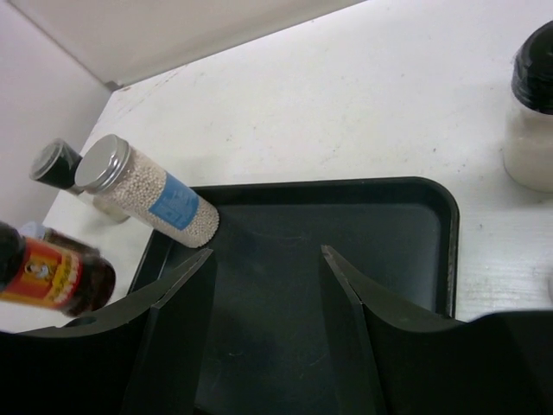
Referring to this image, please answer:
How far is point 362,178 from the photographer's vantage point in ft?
1.02

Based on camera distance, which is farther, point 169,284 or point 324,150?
point 324,150

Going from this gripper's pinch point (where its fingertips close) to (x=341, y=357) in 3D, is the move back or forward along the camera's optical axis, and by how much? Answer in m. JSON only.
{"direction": "back", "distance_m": 0.055}

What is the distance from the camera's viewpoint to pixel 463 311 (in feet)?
0.81

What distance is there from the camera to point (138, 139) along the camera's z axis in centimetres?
61.0

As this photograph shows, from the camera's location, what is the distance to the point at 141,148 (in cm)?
59.0

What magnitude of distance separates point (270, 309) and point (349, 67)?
307 mm

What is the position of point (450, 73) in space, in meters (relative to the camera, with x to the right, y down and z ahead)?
(0.178, -0.142, 0.347)

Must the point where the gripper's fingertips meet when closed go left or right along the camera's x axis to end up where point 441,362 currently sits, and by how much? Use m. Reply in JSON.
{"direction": "right", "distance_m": 0.026}

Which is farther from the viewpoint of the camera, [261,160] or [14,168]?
[14,168]

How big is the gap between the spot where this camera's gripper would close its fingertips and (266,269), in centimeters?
20.2

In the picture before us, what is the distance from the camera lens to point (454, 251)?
24.5 centimetres

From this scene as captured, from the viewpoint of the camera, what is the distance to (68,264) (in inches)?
11.78

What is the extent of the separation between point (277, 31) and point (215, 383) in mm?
522

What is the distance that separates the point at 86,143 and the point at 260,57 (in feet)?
1.44

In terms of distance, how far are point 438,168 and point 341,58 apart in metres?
0.22

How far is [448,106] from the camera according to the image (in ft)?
1.08

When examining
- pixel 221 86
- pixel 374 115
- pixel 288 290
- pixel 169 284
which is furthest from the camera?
pixel 221 86

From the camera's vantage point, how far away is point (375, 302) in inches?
3.31

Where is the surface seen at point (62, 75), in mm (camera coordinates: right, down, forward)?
(-485, -303, 756)

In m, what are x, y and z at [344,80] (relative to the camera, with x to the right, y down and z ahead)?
(0.082, -0.160, 0.418)

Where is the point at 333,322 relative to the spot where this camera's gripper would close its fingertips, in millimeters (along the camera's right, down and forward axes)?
(22, 16, -43)

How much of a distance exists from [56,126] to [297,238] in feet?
2.23

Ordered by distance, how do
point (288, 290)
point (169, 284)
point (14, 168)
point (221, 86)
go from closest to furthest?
point (169, 284), point (288, 290), point (221, 86), point (14, 168)

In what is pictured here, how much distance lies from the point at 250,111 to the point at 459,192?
302 mm

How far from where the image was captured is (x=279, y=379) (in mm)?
288

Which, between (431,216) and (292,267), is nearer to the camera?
(431,216)
